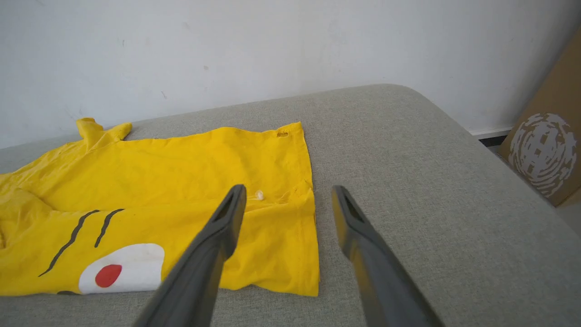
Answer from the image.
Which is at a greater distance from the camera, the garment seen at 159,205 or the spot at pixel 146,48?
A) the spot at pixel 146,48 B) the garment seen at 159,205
A) the spot at pixel 146,48
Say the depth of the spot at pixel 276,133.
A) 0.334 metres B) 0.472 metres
A) 0.334 metres
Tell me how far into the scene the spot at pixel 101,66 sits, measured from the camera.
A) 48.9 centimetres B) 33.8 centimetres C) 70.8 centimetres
A) 48.9 centimetres
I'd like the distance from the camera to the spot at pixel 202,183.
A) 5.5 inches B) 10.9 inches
B) 10.9 inches
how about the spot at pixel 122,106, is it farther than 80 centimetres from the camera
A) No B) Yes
A) No
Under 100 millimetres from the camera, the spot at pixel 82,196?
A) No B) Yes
A) No
